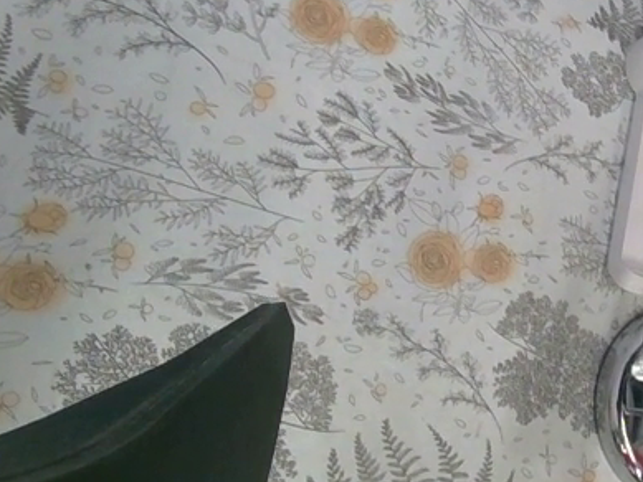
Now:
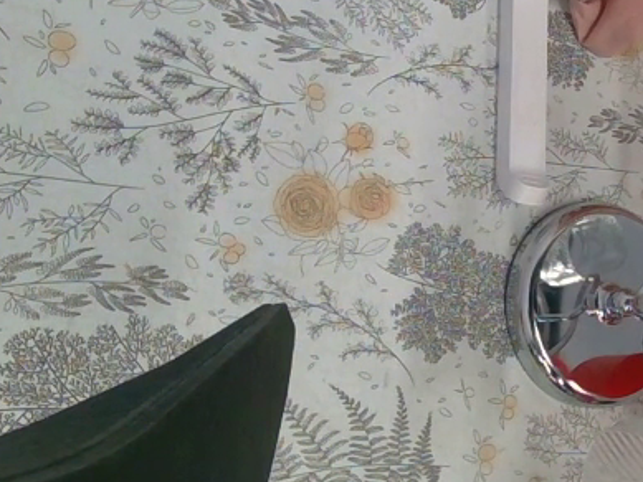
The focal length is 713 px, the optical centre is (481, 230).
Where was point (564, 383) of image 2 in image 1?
[642, 476]
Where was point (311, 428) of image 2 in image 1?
[404, 461]
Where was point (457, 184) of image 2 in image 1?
[570, 263]
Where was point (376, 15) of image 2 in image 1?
[521, 103]
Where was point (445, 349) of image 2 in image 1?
[536, 413]
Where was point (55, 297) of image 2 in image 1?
[217, 301]
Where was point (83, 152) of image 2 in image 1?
[262, 183]
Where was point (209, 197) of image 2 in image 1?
[355, 238]
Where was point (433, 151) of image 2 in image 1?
[554, 230]
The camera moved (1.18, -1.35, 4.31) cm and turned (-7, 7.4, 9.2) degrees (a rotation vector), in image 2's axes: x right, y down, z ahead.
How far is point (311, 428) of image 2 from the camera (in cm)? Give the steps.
In image 1: (404, 461)
Lens distortion: small
Corrected for the turn = (404, 461) rotated by (7, -7.4, -9.2) degrees = (344, 388)
Disparity in y = 388 - 428 = -40 px
Pixels from centre = 388 - 230 = 158 px
Depth = (focal length × move down - pixels from centre × move ahead) / disparity = (713 × (-1.35) - 158 × 4.31) / (-40) = (-962.55 - 680.98) / (-40) = -1643.53 / (-40) = 41.1 cm
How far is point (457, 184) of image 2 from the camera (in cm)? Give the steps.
In image 1: (570, 263)
Lens distortion: small
Corrected for the turn = (570, 263) rotated by (7, -7.4, -9.2) degrees = (475, 169)
Disparity in x = 475 - 457 = 18 px
Pixels from centre = 475 - 481 = -6 px
Depth = (focal length × move right - pixels from centre × move ahead) / disparity = (713 × 1.18 - (-6) × 4.31) / 18 = (841.34 - (-25.86)) / 18 = 867.2 / 18 = 48.2 cm
